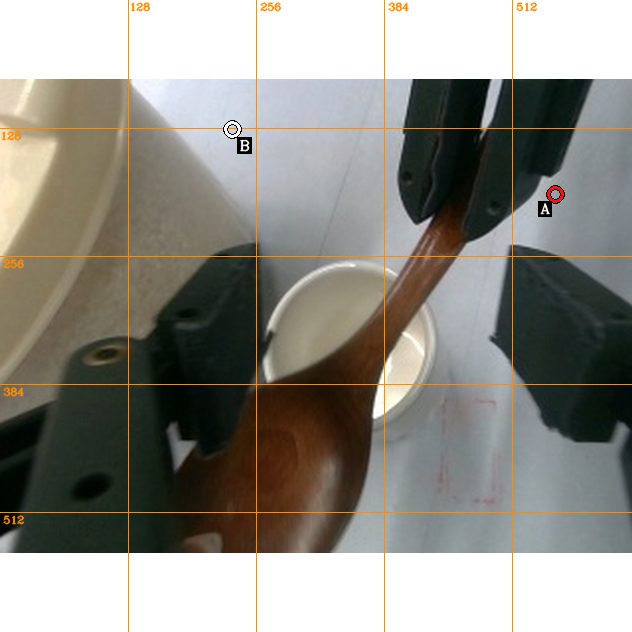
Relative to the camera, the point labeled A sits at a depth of 8.1 inches.
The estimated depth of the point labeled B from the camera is 12.0 inches.
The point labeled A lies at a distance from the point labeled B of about 8.5 inches.
